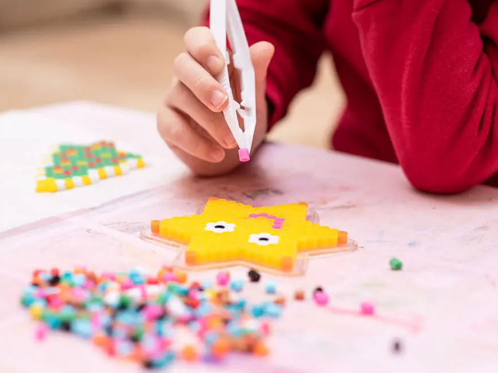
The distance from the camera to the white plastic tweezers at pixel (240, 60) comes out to 54.2cm.
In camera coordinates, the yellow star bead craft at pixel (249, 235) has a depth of 46.3cm.
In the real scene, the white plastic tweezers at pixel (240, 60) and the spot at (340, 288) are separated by 15.8cm, point to point.
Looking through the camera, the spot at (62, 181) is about 52.4cm away.
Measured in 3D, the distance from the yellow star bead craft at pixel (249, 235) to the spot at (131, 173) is 11.1cm.
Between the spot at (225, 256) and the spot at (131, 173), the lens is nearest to the spot at (225, 256).
